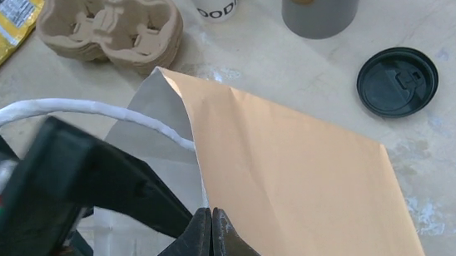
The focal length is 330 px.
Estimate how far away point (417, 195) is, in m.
0.398
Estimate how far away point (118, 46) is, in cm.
47.1
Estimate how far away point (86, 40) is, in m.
0.460
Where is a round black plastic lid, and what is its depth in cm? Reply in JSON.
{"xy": [398, 80], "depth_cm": 42.1}
